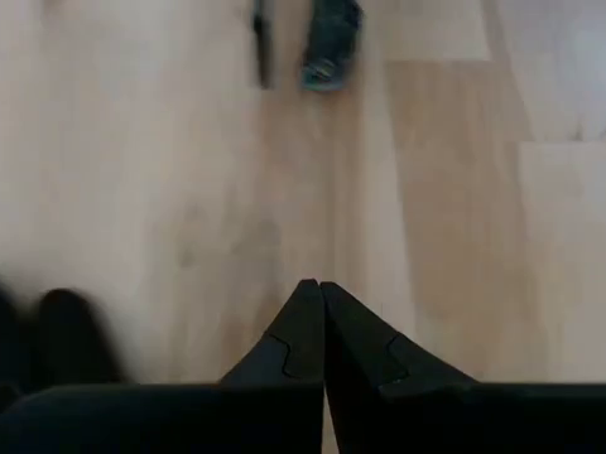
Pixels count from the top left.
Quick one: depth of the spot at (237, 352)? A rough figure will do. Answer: Approximately 0.13 m.
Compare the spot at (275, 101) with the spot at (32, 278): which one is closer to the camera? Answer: The spot at (32, 278).
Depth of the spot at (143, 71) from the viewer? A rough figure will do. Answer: Approximately 0.15 m.
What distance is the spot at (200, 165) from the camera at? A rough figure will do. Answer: Approximately 0.14 m.
